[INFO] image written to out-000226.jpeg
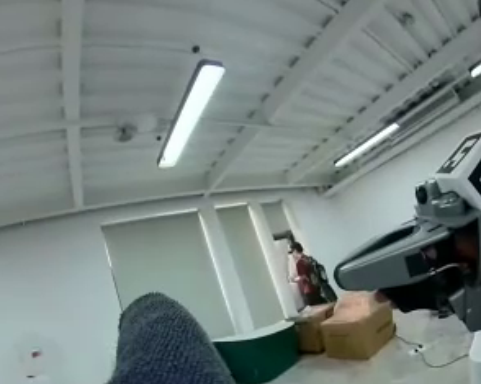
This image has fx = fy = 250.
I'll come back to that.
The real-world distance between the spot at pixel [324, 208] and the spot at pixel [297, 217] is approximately 1.01 m.
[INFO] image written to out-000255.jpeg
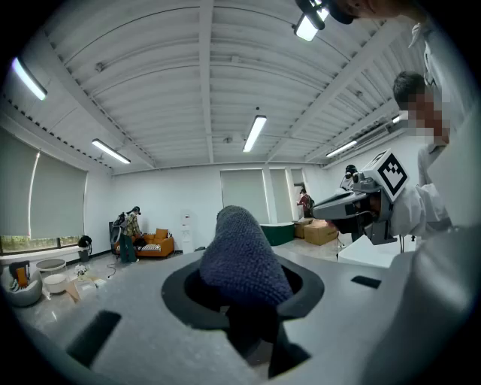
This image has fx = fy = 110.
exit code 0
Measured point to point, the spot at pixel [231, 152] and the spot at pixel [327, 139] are 3.07 m apart.
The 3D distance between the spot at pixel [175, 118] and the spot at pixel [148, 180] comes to 2.46 m.
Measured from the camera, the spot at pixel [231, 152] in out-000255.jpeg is 3.33 m away.
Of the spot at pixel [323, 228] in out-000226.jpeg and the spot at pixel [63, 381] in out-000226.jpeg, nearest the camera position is the spot at pixel [63, 381] in out-000226.jpeg.
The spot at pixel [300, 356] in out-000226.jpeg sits 2.98 m from the camera.
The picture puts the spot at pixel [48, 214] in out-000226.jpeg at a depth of 2.34 m.
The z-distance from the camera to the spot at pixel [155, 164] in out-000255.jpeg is 2.98 m.
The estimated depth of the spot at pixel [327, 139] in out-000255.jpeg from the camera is 2.85 m.
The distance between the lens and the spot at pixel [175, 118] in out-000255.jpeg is 1.68 m.
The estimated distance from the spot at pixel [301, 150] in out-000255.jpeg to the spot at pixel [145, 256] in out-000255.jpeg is 5.88 m.
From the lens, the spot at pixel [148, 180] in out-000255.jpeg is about 3.10 m away.
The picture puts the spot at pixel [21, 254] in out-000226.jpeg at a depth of 2.07 m.
